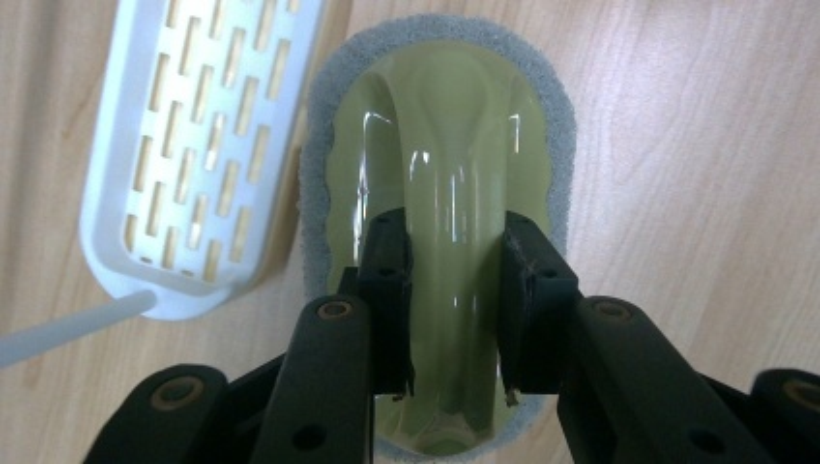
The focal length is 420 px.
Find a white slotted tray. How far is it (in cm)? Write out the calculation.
Location: (194, 153)
Endpoints: (95, 133), (282, 167)
Apparent size = sqrt((282 - 95)^2 + (167 - 133)^2) = 190 px
Physical size ≈ 6.6 cm
Depth = focal length * physical size / apparent size = 420 * 6.6 / 190 = 14.6 cm
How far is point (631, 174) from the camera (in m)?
0.16
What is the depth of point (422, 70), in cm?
9.2
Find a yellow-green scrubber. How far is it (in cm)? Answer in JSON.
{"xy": [455, 145], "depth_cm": 9.0}
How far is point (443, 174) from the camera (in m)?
0.09
